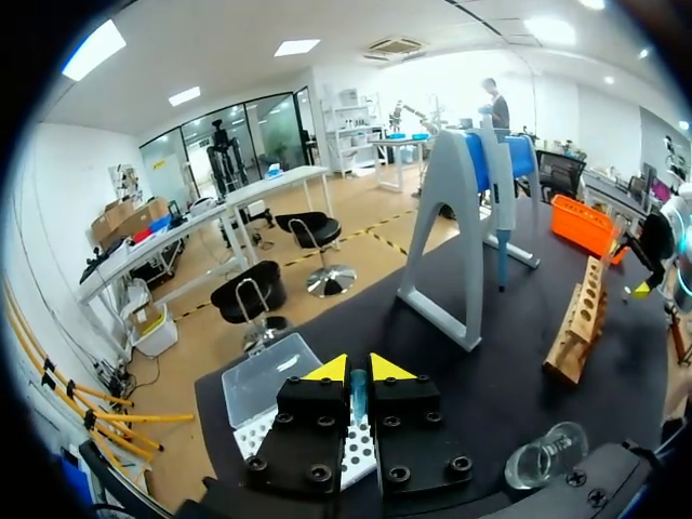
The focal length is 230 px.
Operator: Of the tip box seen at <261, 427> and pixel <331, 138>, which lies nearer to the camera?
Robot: the tip box seen at <261, 427>
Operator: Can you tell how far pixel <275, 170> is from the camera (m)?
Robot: about 1.67 meters
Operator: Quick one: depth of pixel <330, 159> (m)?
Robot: about 4.45 meters
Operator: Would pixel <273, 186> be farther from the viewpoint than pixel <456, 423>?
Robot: yes
